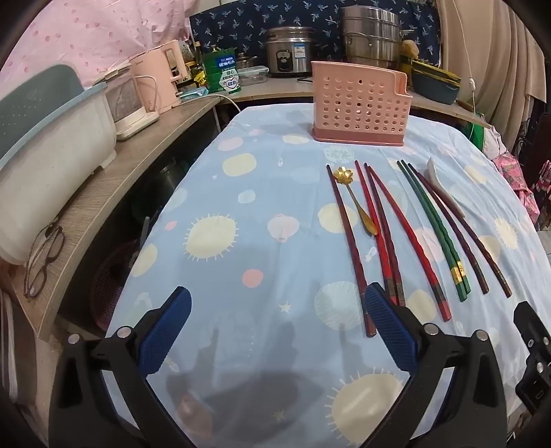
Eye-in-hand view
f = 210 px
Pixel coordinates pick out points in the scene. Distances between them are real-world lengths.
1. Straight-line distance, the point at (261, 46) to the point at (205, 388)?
Around 137.3 cm
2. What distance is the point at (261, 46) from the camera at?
Around 89.3 cm
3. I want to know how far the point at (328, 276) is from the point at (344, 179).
Around 14.6 cm
